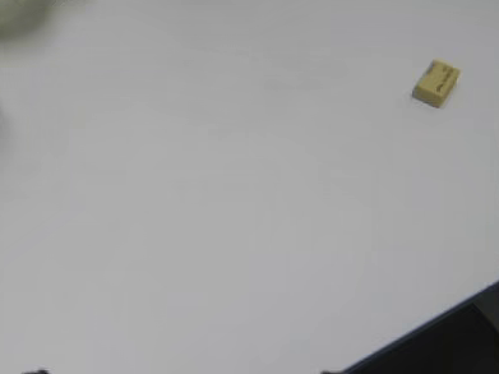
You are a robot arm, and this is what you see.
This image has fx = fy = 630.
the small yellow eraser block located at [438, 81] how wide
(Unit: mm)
It's about 21 mm across.
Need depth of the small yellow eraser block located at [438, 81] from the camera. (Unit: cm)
Around 44.1 cm.
